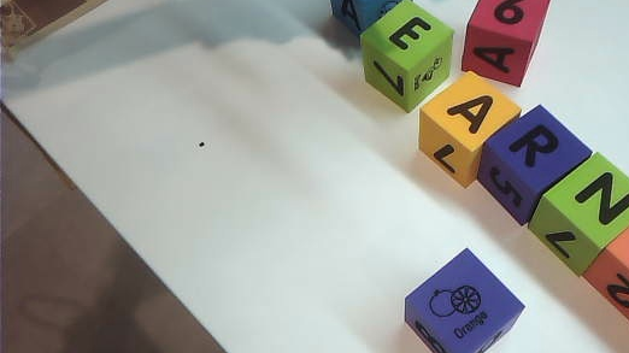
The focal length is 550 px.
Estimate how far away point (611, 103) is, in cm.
43.9
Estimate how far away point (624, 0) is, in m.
0.481
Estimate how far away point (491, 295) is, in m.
0.325
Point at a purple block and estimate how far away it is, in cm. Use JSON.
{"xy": [462, 310], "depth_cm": 32.2}
